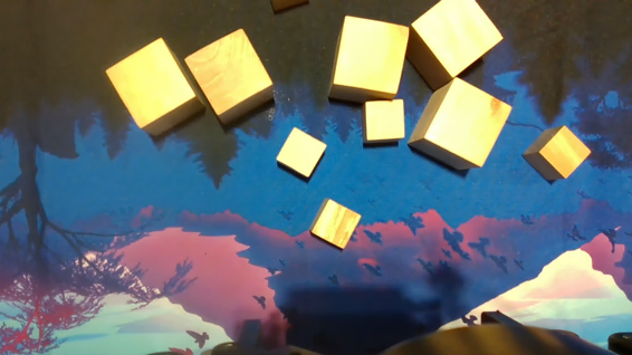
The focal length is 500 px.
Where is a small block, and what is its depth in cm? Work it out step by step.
Location: (335, 222)
Endpoints: (318, 214), (352, 233)
Apparent span = sqrt((352 - 318)^2 + (233 - 214)^2) = 39 px
True span ≈ 3.1 cm
Distance = focal length * true span / apparent span = 500 * 3.1 / 39 = 39.7 cm
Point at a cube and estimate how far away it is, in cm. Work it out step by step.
Location: (370, 56)
Endpoints: (335, 56), (402, 68)
Apparent span = sqrt((402 - 335)^2 + (68 - 56)^2) = 68 px
True span ≈ 5.0 cm
Distance = focal length * true span / apparent span = 500 * 5.0 / 68 = 36.8 cm
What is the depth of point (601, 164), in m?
0.423
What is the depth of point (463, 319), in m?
0.426
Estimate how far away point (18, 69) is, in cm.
42.3
